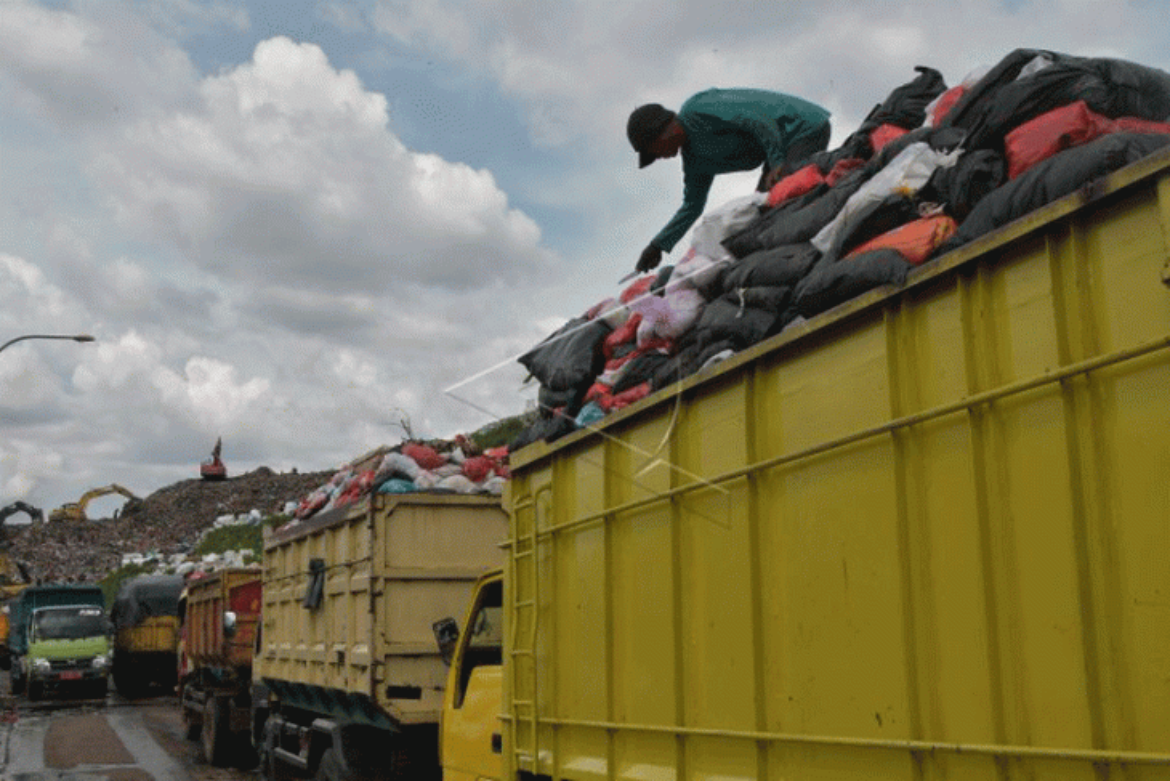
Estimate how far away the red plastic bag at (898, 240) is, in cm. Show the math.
Opposite edges: (847, 258), (946, 214)
Physical size ~ 32.5 cm
Size in pixels = sqrt((946 - 847)**2 + (258 - 214)**2) = 108 px
Focal length ~ 1220 px
Distance from the camera = focal length * physical size / size in pixels = 1220 * 32.5 / 108 = 367.1 cm
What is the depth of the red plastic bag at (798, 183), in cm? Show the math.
Opposite edges: (764, 204), (821, 172)
Physical size ~ 27.2 cm
Size in pixels = sqrt((821 - 764)**2 + (204 - 172)**2) = 65 px
Distance from the camera = focal length * physical size / size in pixels = 1220 * 27.2 / 65 = 510.5 cm
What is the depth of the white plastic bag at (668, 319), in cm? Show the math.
Opposite edges: (631, 308), (702, 308)
Physical size ~ 29.6 cm
Size in pixels = 702 - 631 = 71 px
Distance from the camera = focal length * physical size / size in pixels = 1220 * 29.6 / 71 = 508.6 cm
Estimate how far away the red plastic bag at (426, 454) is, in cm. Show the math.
Opposite edges: (407, 442), (440, 466)
Physical size ~ 35.3 cm
Size in pixels = sqrt((440 - 407)**2 + (466 - 442)**2) = 41 px
Distance from the camera = focal length * physical size / size in pixels = 1220 * 35.3 / 41 = 1050.4 cm
